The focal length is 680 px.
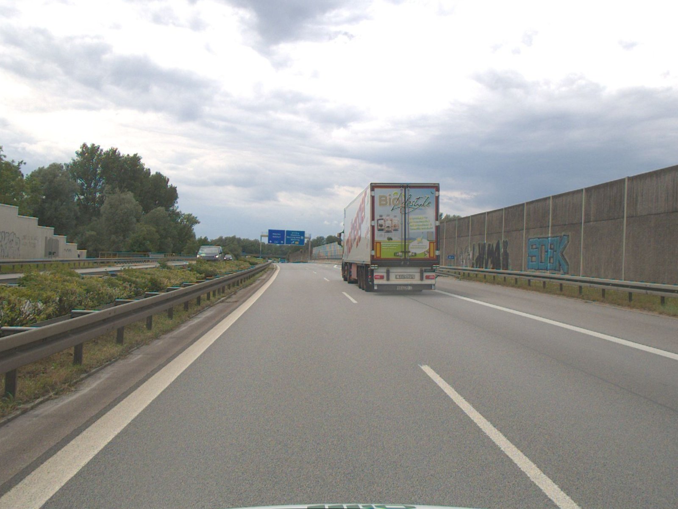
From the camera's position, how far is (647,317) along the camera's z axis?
1642cm

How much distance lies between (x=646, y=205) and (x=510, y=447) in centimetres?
2064

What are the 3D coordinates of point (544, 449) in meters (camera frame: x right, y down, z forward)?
(1.61, 1.46, 5.39)

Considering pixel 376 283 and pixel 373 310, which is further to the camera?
pixel 376 283

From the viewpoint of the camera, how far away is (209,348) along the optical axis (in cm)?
1108

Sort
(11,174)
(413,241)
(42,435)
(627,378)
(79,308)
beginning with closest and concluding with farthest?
(42,435) < (627,378) < (79,308) < (413,241) < (11,174)

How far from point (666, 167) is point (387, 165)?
9125 millimetres

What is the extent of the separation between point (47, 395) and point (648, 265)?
21.3 meters

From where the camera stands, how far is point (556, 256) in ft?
106

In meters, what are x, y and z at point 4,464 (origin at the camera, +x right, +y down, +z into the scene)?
(-2.48, 1.48, 5.03)

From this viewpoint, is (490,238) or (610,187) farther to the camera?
(490,238)

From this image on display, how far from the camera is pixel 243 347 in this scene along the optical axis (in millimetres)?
11108

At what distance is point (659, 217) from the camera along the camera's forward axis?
22820mm

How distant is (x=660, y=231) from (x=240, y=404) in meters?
19.7

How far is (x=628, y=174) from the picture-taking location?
25.3 metres

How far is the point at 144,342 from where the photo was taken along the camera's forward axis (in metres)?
11.3

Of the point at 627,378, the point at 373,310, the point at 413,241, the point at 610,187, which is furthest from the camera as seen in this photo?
the point at 610,187

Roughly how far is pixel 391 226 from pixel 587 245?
9562mm

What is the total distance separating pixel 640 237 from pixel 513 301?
5933 millimetres

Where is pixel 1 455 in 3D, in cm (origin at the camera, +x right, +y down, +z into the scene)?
(-259, 147, 521)

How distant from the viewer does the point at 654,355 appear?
1033 cm

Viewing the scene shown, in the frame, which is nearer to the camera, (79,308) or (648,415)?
(648,415)

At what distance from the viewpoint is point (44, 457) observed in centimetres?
520
